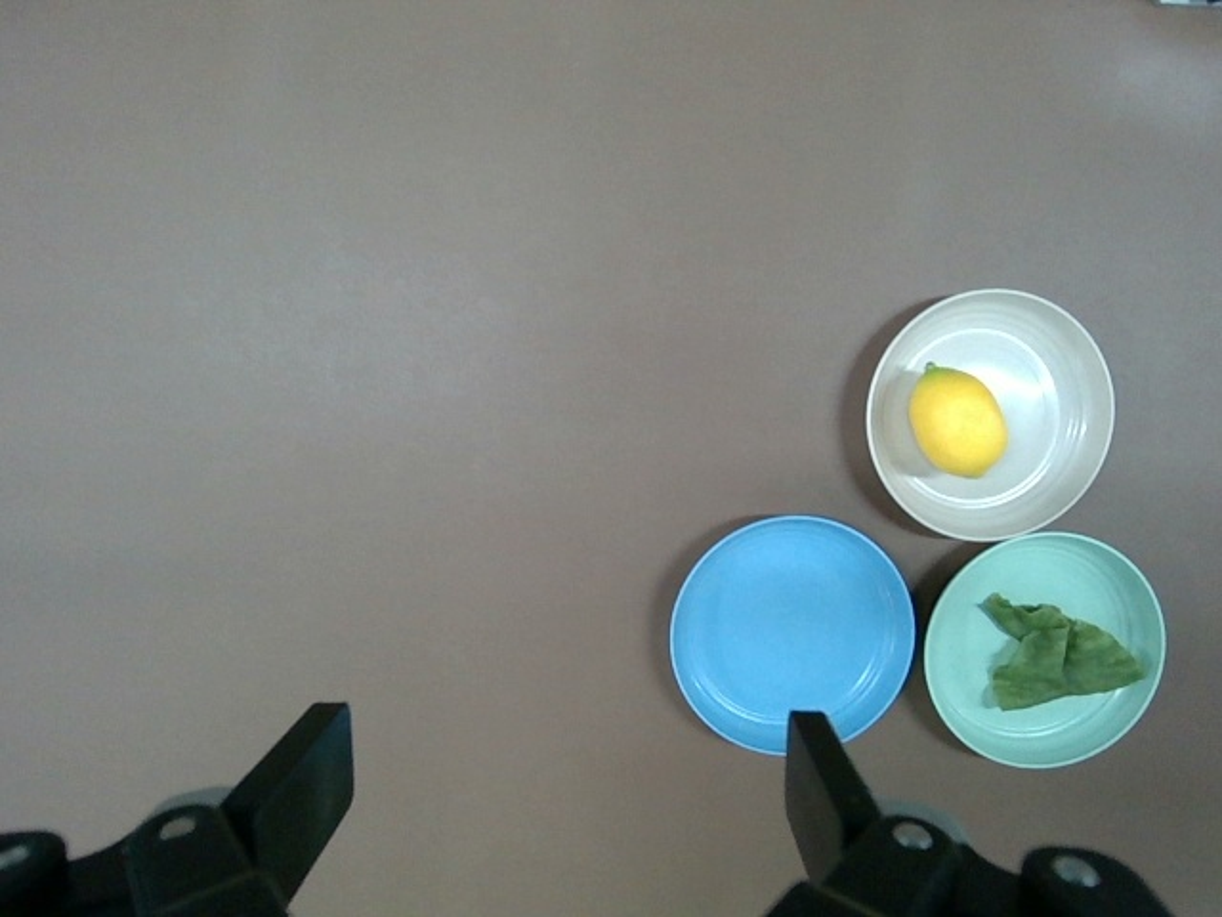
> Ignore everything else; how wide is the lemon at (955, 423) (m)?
About 0.081 meters.
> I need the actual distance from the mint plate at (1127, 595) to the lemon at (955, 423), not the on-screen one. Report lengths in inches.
About 8.5 inches.
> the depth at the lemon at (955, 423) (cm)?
About 54.6 centimeters.
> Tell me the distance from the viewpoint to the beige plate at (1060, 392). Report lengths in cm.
About 58.5 centimeters.
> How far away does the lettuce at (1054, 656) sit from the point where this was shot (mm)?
About 589 millimeters.
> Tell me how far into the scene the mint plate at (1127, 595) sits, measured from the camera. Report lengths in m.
About 0.592 meters.
